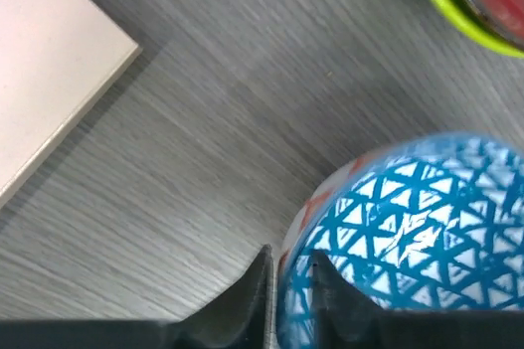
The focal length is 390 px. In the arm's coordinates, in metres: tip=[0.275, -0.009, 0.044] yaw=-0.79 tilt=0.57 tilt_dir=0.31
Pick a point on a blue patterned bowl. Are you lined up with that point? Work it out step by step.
Blue patterned bowl: pixel (432, 237)
Spot straight below the gripper: (274, 224)
Error right in the picture: about 0.064 m
Error up in the picture: about -0.002 m
Picture right, in the arm's axes = (cos(yaw), sin(yaw)) = (cos(-0.79), sin(-0.79)) = (0.704, -0.710)
Picture up, in the arm's axes = (-sin(yaw), cos(yaw)) = (0.710, 0.704)
Move = error right * picture right + error up * picture up = 0.064 * (0.704, -0.710) + (-0.002) * (0.710, 0.704) = (0.044, -0.047) m
Goal = tip + move = (0.275, -0.009) + (0.044, -0.047) = (0.319, -0.056) m
Length of the move = sqrt(0.044^2 + (-0.047)^2) = 0.064 m
Lined up (within 0.02 m)? 0.064 >= 0.02, so no
